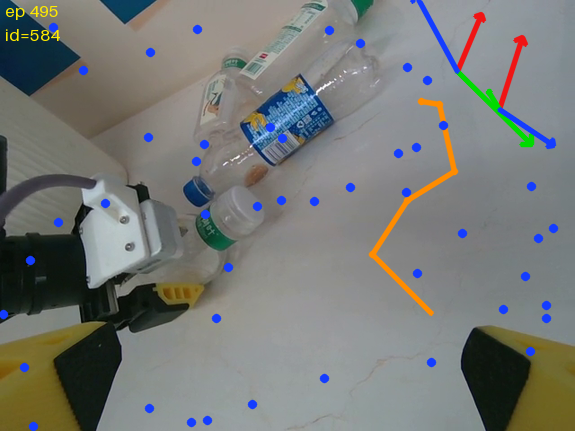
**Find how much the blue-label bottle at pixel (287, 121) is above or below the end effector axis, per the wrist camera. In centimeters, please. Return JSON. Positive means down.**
{"down_cm": -0.2}

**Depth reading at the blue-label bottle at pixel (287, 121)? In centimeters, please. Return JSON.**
{"result_cm": 33.1}

